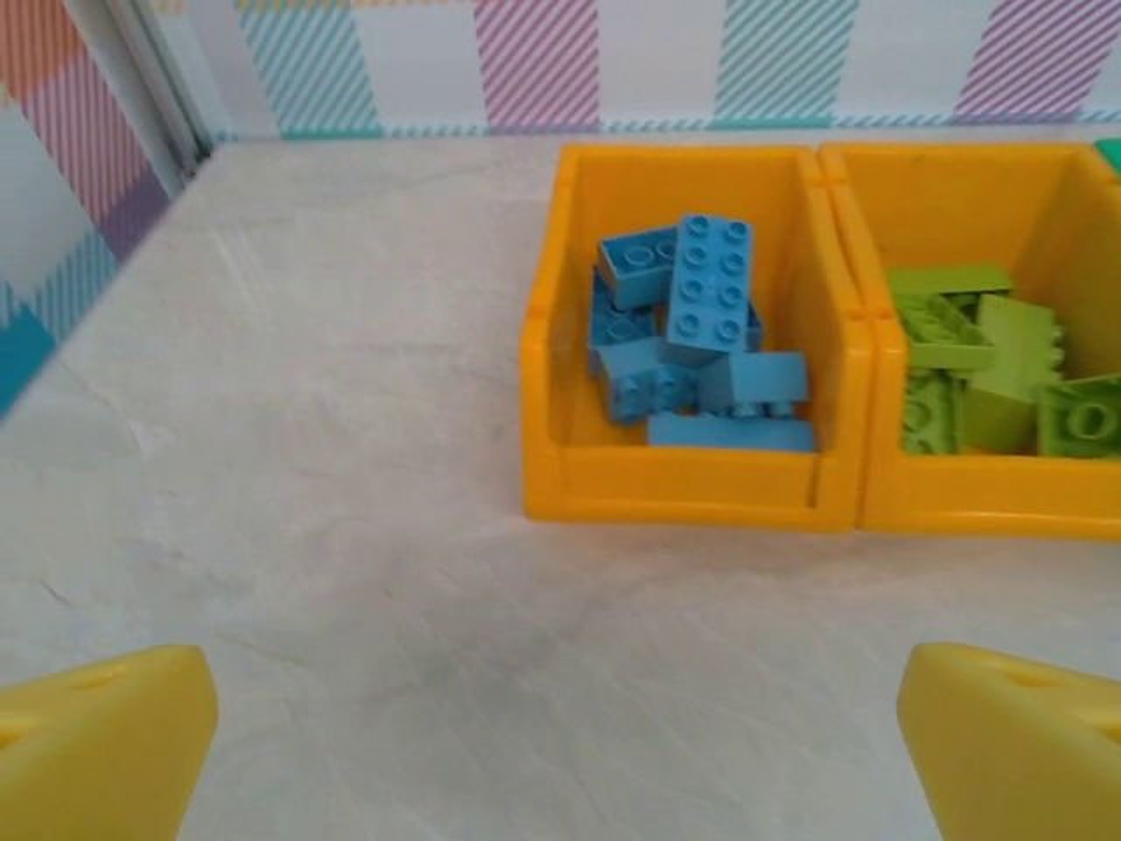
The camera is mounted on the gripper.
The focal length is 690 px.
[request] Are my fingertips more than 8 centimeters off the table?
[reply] yes
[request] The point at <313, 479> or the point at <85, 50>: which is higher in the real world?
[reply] the point at <85, 50>
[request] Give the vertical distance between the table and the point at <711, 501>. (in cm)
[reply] 3.4 centimeters
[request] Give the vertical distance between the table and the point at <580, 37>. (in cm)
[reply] 5.2 centimeters
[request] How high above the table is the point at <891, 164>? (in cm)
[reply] 7.3 centimeters
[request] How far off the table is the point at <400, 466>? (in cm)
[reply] 0.0 centimeters
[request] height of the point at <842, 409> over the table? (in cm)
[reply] 6.2 centimeters
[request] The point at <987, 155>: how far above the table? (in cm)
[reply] 7.7 centimeters
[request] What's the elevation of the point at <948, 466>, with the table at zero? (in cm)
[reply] 4.5 centimeters
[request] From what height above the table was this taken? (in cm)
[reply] 24.3 centimeters
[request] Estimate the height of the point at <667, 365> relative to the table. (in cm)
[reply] 3.5 centimeters
